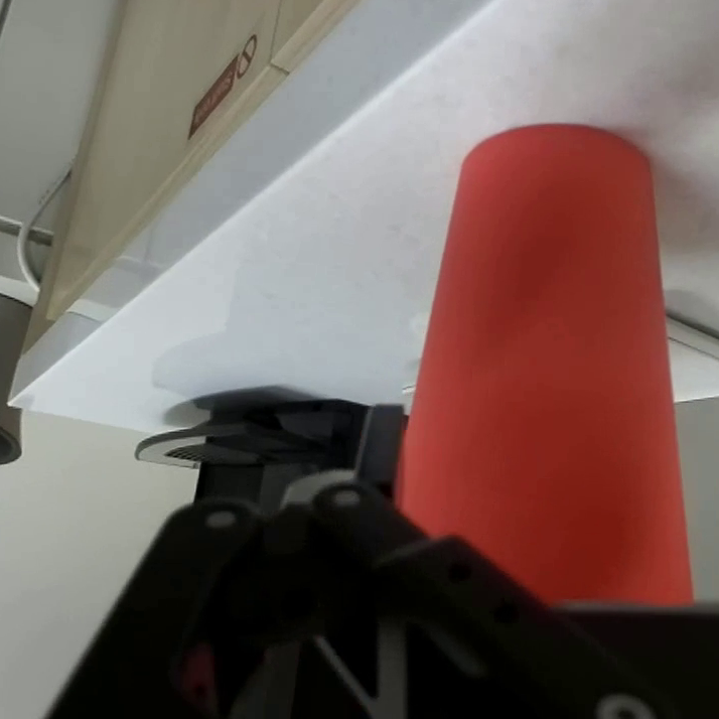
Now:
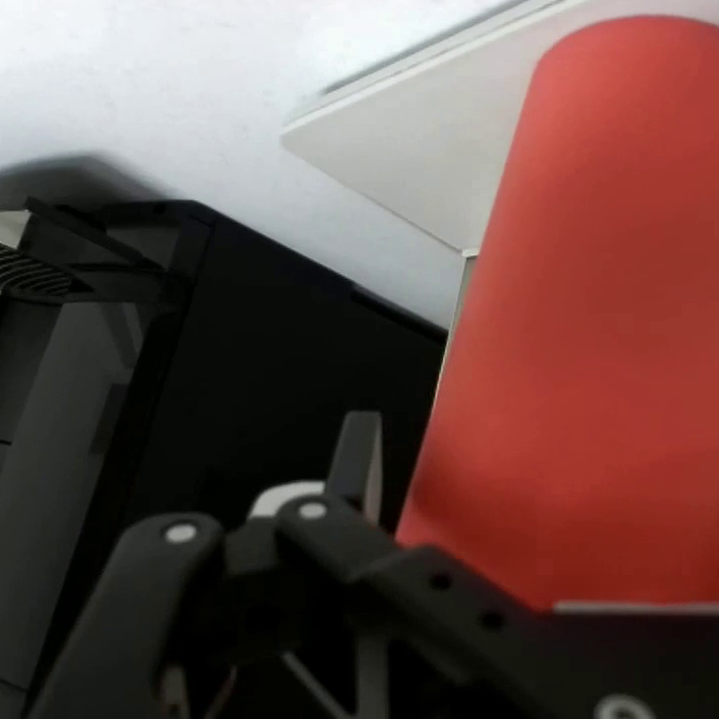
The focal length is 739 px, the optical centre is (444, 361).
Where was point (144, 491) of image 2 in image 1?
hidden
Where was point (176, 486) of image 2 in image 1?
hidden
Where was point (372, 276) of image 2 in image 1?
hidden
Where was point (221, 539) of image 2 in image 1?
on the gripper
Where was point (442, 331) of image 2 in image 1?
hidden
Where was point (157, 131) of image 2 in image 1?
[319, 373]
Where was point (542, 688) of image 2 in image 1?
on the gripper
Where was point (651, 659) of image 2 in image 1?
on the gripper
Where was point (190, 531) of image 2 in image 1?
on the gripper
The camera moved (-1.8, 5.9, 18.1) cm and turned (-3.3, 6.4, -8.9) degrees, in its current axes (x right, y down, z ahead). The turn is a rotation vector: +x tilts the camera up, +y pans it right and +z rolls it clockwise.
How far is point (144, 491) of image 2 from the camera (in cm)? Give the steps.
Same point in image 1: hidden, so can't triangulate
Depth by eye ≈ 34.7 cm
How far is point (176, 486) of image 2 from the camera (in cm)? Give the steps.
Same point in image 1: hidden, so can't triangulate
Depth by eye ≈ 35.9 cm
